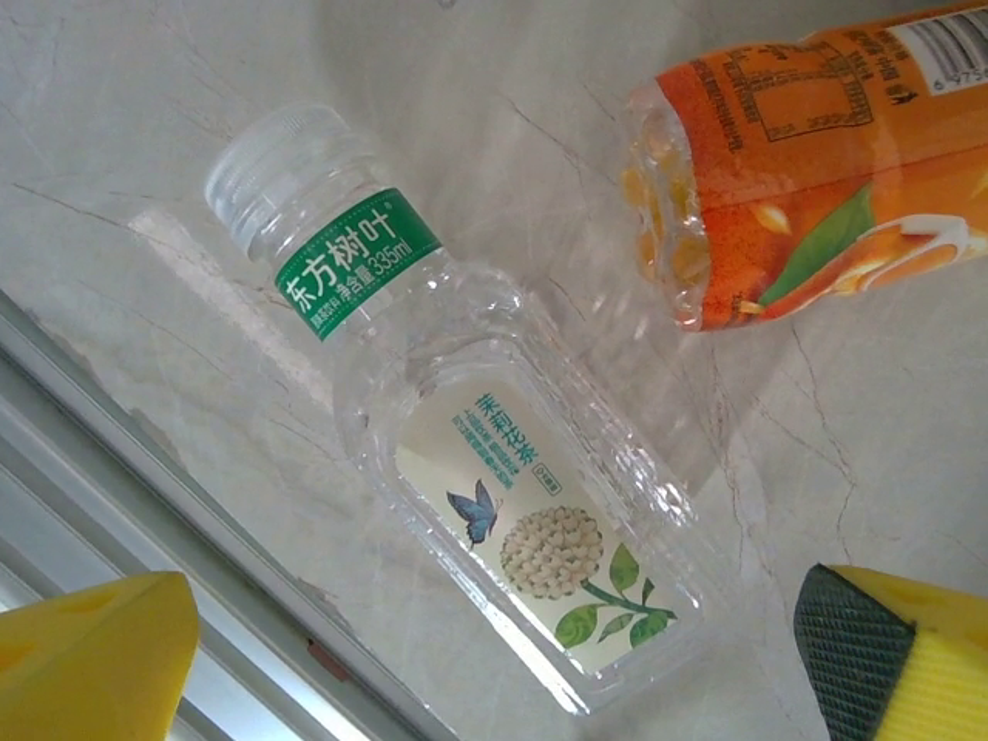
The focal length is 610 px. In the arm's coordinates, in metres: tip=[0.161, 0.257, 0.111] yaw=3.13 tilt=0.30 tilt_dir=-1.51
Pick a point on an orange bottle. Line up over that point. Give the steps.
Orange bottle: pixel (818, 172)
Spot straight below the gripper: (499, 500)
Offset right in the image ≈ 0.061 m
Offset up in the image ≈ 0.068 m
Image right, in the arm's axes = (cos(yaw), sin(yaw)) = (cos(3.13), sin(3.13)) = (-1.000, 0.012)
Image up, in the arm's axes = (-sin(yaw), cos(yaw)) = (-0.012, -1.000)
Move = offset right × image right + offset up × image up = 0.061 × (-1.000, 0.012) + 0.068 × (-0.012, -1.000) = (-0.062, -0.067) m
New position = tip + move = (0.161, 0.257) + (-0.062, -0.067) = (0.099, 0.190) m
Distance to move = √((-0.062)² + (-0.067)²) = 0.091 m
Lined up before moving (within 0.02 m)? 0.091 ≥ 0.02, so no
